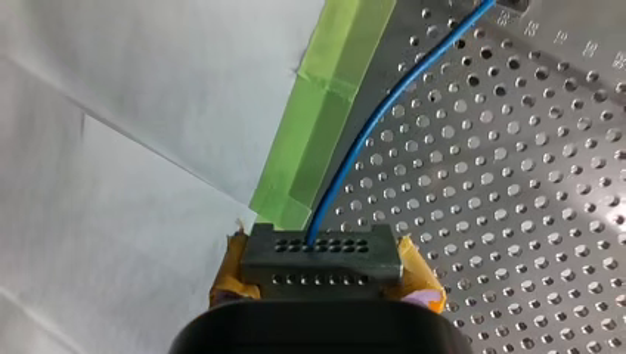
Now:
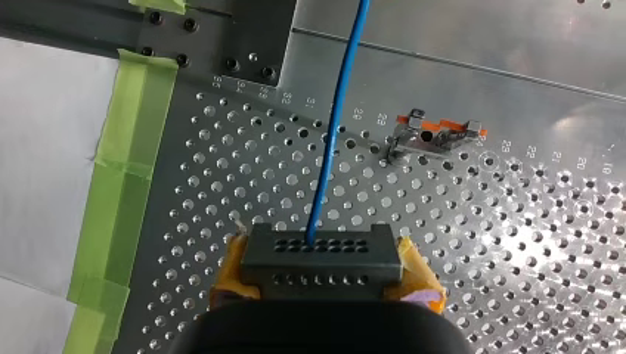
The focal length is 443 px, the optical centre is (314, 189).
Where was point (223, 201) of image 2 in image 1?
[428, 137]
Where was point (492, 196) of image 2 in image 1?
out of view
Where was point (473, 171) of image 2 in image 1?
out of view
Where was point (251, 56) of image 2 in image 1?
out of view
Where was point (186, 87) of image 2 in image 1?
[412, 1]
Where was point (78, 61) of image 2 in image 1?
out of view
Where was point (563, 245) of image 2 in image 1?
out of view
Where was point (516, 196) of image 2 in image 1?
out of view
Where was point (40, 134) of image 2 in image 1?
[246, 35]
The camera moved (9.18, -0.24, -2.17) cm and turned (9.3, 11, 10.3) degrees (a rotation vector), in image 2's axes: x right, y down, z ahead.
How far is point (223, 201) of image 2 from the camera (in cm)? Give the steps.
Match in image 1: (428, 137)
Lens distortion: small
Corrected for the turn = (428, 137) rotated by (-9.3, -11, -10.3) degrees = (336, 198)
Parallax in x = 336 - 223 = 113 px
Pixels from centre = 336 - 314 = 22 px
Depth = (focal length * move right - pixels from centre * move ahead) / parallax = (443 * 9.18 - 22 * (-2.17)) / 113 = (4066.74 - (-47.74)) / 113 = 4114.48 / 113 = 36.4 cm
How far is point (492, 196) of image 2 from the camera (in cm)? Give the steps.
Match in image 1: out of view, so can't triangulate
Estimated depth ~ 35.6 cm
